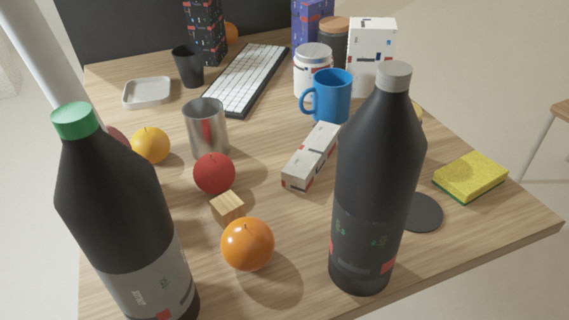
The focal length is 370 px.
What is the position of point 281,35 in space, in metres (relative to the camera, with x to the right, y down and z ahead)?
(-0.011, -0.389, 1.159)

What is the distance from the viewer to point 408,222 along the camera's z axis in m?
0.583

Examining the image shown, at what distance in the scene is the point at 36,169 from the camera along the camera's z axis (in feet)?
6.984

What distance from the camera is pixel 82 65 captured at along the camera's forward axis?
3.432 feet

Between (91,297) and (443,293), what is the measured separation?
1374 mm

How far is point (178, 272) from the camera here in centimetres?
40.9

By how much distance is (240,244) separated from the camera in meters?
0.488

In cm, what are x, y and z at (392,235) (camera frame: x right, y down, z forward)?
(12.1, 8.4, 41.5)

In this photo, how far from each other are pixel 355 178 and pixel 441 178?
32.6cm

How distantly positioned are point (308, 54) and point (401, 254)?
1.507ft

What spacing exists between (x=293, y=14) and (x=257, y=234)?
2.123 ft

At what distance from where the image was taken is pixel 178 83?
3.106ft

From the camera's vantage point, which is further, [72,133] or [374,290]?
[374,290]

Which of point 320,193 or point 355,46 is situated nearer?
point 320,193

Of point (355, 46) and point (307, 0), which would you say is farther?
point (307, 0)

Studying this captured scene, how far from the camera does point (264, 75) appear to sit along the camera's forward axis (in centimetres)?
92.9

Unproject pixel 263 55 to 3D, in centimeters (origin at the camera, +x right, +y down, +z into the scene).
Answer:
(-5.8, -28.6, 101.6)

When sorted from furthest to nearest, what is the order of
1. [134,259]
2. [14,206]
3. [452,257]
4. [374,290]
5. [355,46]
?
[14,206] > [355,46] > [452,257] > [374,290] > [134,259]

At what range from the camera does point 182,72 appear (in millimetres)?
892

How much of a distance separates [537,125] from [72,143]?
2.667 meters

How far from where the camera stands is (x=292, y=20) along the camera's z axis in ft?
3.122

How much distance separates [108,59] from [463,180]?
0.971 metres

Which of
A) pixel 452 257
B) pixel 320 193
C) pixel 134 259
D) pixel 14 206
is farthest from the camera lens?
pixel 14 206
